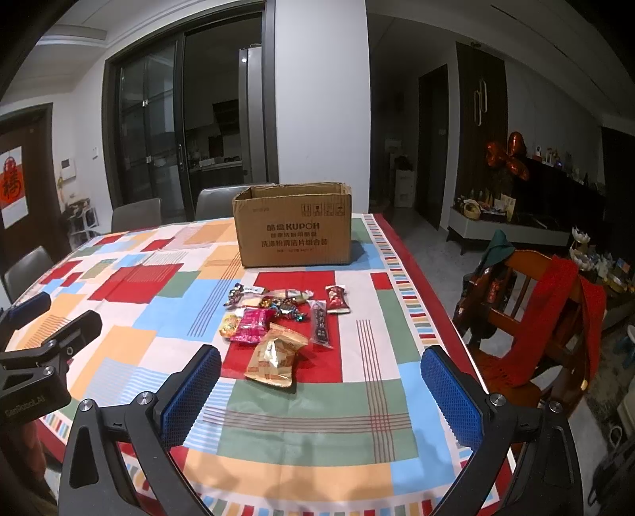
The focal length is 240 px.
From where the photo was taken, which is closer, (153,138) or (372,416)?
(372,416)

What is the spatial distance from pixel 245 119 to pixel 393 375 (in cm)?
186.0

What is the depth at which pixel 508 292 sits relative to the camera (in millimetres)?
506

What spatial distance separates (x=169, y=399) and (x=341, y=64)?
1.686 m

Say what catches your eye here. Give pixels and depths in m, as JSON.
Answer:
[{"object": "red packet", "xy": [337, 298], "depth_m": 0.385}, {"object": "pink packet", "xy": [251, 325], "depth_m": 0.322}, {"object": "dark stick pack", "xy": [321, 323], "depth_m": 0.341}, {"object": "gold bag", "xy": [276, 355], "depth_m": 0.263}]

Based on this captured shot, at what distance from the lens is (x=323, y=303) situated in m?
0.396

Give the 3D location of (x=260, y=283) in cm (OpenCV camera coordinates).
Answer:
(-11.7, 1.9, 46.3)

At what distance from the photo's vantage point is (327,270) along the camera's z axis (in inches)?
19.60

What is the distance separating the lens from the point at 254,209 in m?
0.446

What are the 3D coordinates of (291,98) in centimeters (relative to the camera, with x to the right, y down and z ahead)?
(-18.1, -107.3, 121.6)

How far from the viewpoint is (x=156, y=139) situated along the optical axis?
136.2 centimetres

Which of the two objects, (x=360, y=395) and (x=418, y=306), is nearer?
(x=360, y=395)

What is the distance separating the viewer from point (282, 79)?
1.146m

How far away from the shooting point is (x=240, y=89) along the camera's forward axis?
1352mm

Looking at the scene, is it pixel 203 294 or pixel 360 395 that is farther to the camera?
pixel 203 294

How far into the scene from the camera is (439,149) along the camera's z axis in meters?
2.471

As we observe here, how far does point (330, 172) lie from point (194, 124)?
3016mm

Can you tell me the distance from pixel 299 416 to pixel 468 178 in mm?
2704
